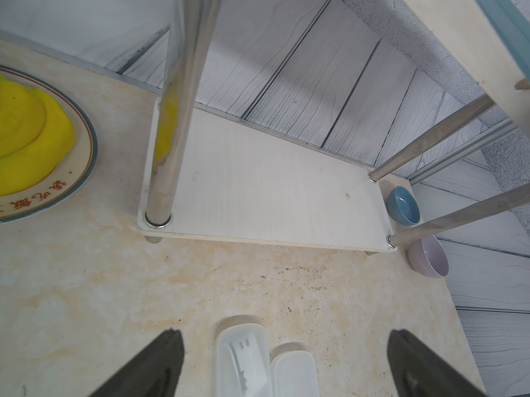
> How far do the fingertips need to slide left or right to match up with the plate at <69, 181>? Measure in centimetres. No need to be exact. Use a full sentence.
Seen from the wrist camera, the plate at <69, 181> is offset from the fingertips by 25 centimeters to the left.
> how far ahead along the gripper direction is the plate at <69, 181>
Measure in centimetres. No need to be exact. Use a full sentence.
The forward offset of the plate at <69, 181> from the gripper's fingertips along the gripper's pointing direction is 19 centimeters.
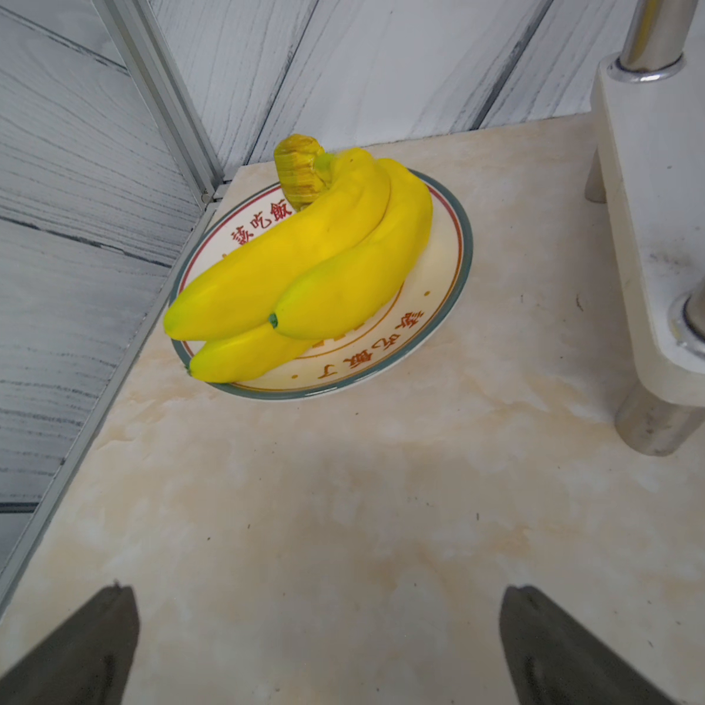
> How far do the fingertips need to slide left or right to match up with the plate at <345, 361>? Measure in centimetres. No need to be exact. Use a full sentence.
Seen from the wrist camera, the plate at <345, 361> is offset from the fingertips by 2 centimeters to the right.
> how far ahead along the gripper direction is the plate at <345, 361>
Measure in centimetres. No need to be exact. Use a full sentence.
The forward offset of the plate at <345, 361> from the gripper's fingertips along the gripper's pointing direction is 14 centimeters.
